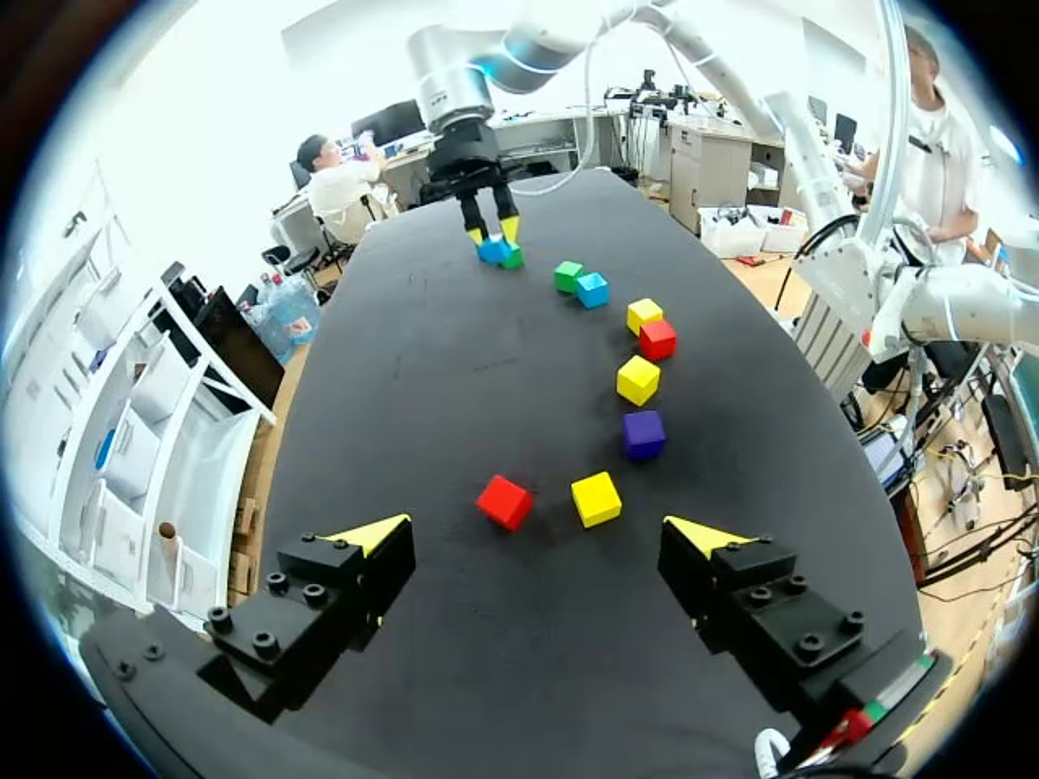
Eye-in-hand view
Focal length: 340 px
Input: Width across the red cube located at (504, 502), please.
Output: 1.5 in
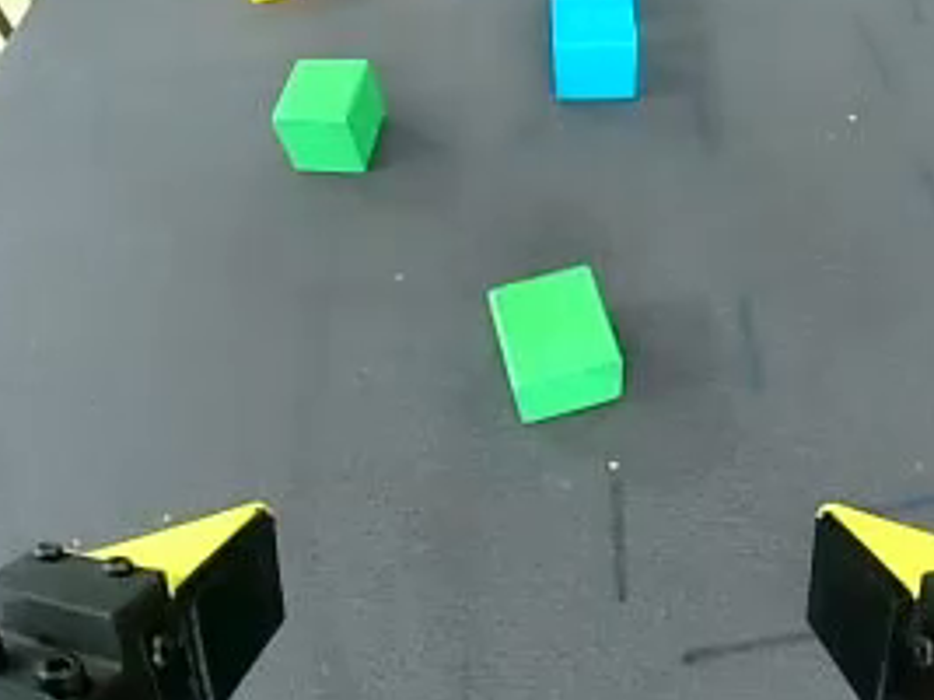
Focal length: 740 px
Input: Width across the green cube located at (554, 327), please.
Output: 1.1 in
